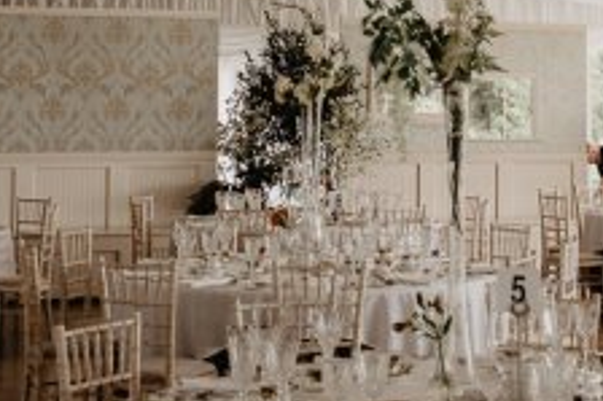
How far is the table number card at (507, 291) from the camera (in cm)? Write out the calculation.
Opposite edges: (531, 261), (532, 315)
Real size ≈ 22.0 cm
Size in pixels = √((532 - 531)² + (315 - 261)²) = 54 px
Focal length ≈ 1530 px
Distance = focal length · real size / size in pixels = 1530 · 22.0 / 54 = 623.3 cm
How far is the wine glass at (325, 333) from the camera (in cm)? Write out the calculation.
Opposite edges: (323, 301), (329, 362)
Real size ≈ 18.5 cm
Size in pixels = √((329 - 323)² + (362 - 301)²) = 61 px
Distance = focal length · real size / size in pixels = 1530 · 18.5 / 61 = 464.0 cm
